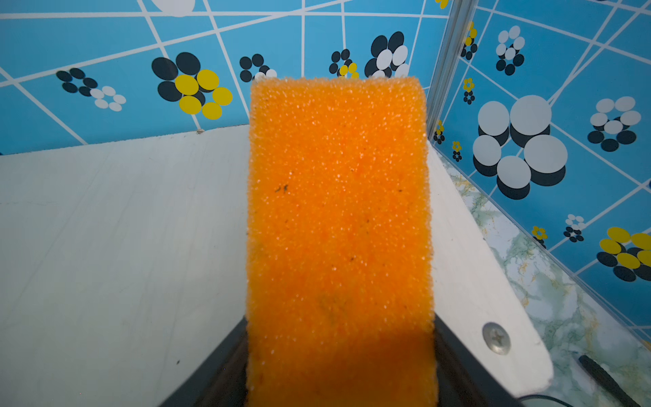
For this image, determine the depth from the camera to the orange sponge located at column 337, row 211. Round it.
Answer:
The camera is 8 centimeters from the orange sponge located at column 337, row 211.
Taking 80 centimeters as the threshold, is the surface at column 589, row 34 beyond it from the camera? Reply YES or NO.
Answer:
NO
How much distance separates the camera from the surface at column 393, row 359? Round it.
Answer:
8 centimeters or so.
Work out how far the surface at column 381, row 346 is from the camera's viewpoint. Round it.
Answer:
Maybe 8 centimeters.
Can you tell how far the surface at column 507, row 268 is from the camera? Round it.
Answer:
The depth is 47 centimeters.
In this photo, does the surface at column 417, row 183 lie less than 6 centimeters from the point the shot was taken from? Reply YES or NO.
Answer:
NO
